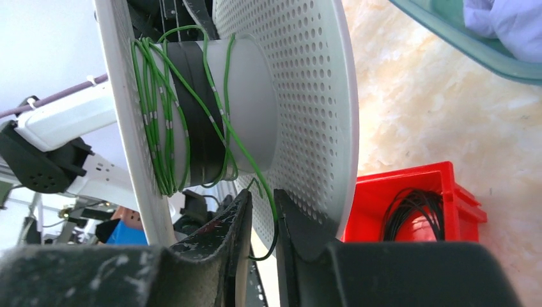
depth check: the spot at column 461, row 107 beyond the spot at column 116, row 73? Yes.
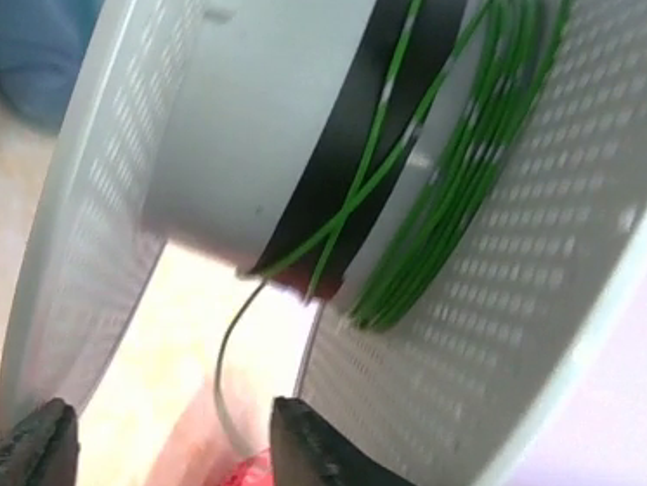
depth check: the spot at column 210, row 186 beyond the spot at column 56, row 125? No.
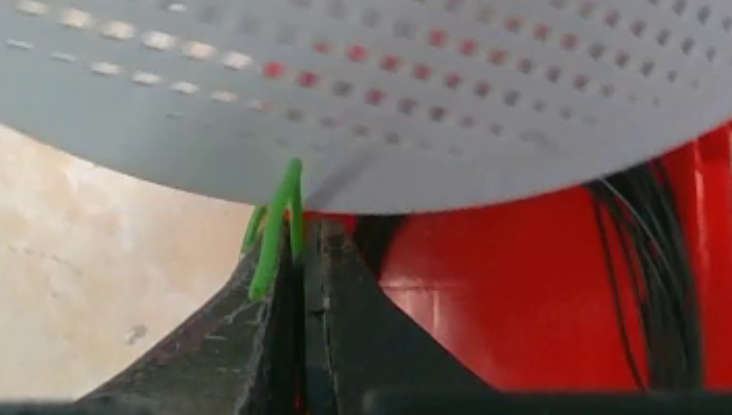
depth check: the spot at column 303, row 333 beyond the spot at column 618, row 343? No.
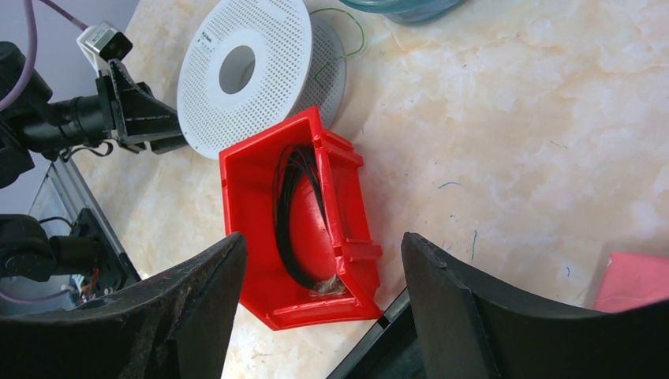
depth check: the spot at column 525, row 18 beyond the spot at column 134, row 296? Yes.
